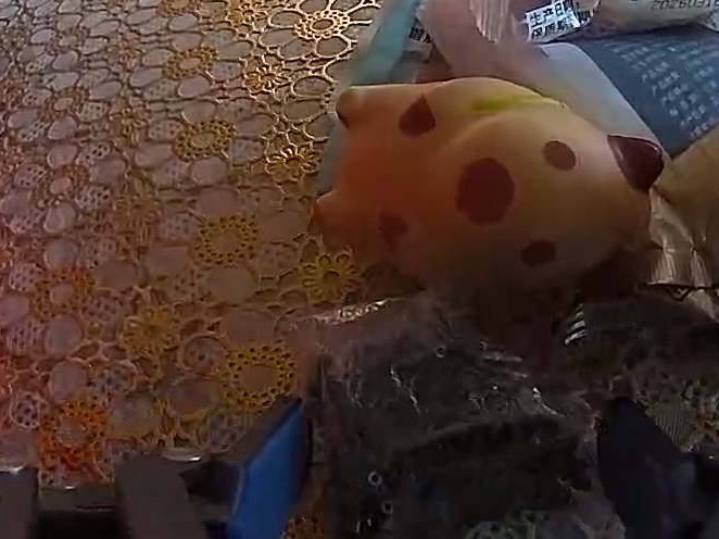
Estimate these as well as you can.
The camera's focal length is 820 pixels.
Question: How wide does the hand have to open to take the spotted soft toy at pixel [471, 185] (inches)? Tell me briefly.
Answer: roughly 1.7 in

